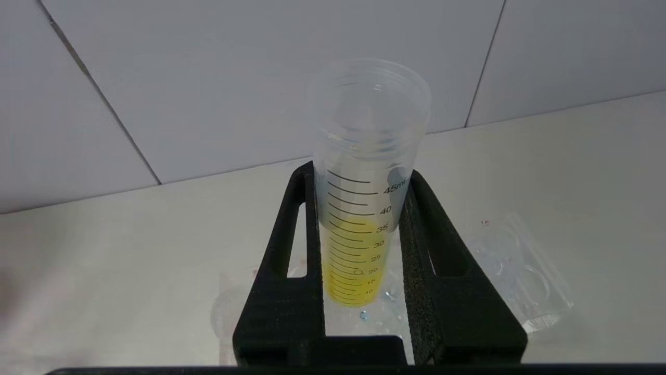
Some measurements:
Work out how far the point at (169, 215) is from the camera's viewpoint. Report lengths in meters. 0.384 m
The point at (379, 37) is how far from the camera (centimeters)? 33.0 cm
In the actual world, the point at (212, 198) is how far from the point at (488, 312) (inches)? 14.6 in
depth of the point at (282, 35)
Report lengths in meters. 0.309 m
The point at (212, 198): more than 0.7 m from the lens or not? no
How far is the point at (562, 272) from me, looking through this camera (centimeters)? 31.6 cm
